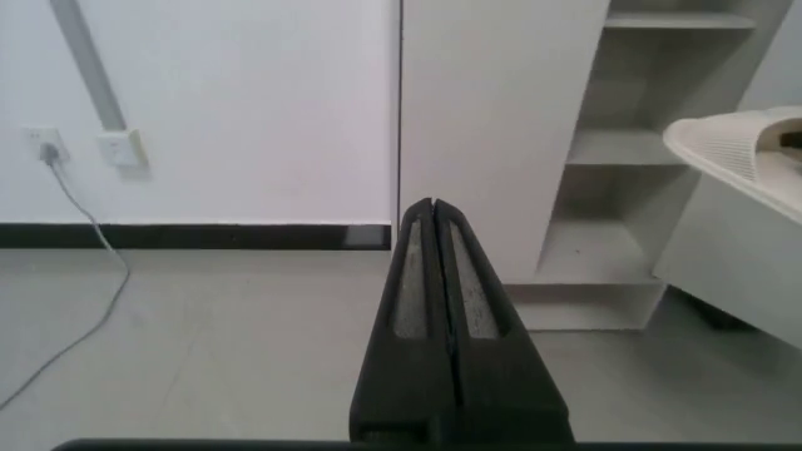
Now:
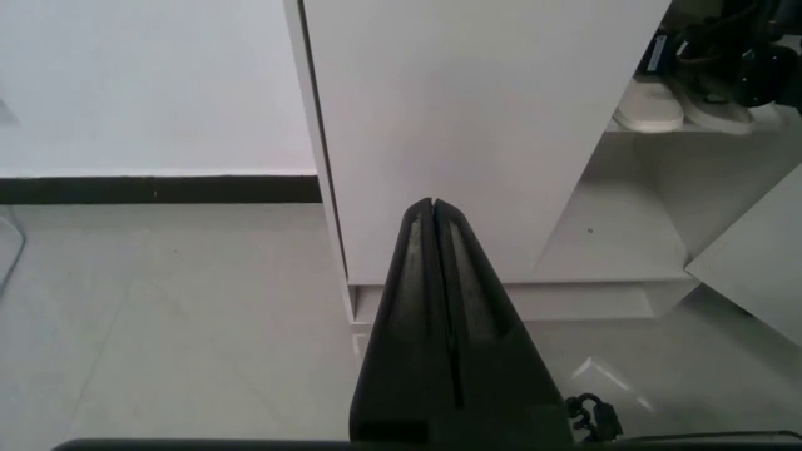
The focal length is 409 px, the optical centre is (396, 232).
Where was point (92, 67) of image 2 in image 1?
[224, 141]
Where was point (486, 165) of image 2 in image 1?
[504, 182]
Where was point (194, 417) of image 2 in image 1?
[277, 399]
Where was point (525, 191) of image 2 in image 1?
[529, 201]
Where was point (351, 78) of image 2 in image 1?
[430, 124]
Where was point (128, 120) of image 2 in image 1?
[237, 180]
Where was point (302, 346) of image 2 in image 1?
[361, 348]
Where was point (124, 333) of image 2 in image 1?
[217, 339]
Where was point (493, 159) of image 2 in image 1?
[508, 177]
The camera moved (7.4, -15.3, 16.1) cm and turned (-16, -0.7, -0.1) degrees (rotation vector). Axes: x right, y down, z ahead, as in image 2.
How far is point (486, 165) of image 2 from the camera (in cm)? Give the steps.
In image 1: (504, 182)
Lens distortion: small
Corrected for the turn = (504, 182) rotated by (16, 0.7, 0.1) degrees = (518, 58)
Parallax in y = 58 − 165 = -107 px
Pixels from centre = 58 − 232 = -174 px
Depth = (focal length × move down − pixels from centre × move ahead) / parallax = (409 × (-15.3) − (-174) × 16.1) / (-107) = (-6257.7 − (-2801.4)) / (-107) = -3456.3 / (-107) = 32.3 cm
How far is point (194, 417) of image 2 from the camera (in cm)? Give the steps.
In image 1: (277, 399)
Lens distortion: small
Corrected for the turn = (277, 399) rotated by (16, 0.7, 0.1) degrees = (290, 276)
Parallax in y = 276 − 417 = -141 px
Pixels from centre = 276 − 232 = 44 px
Depth = (focal length × move down − pixels from centre × move ahead) / parallax = (409 × (-15.3) − 44 × 16.1) / (-141) = (-6257.7 − 708.4) / (-141) = -6966.1 / (-141) = 49.4 cm
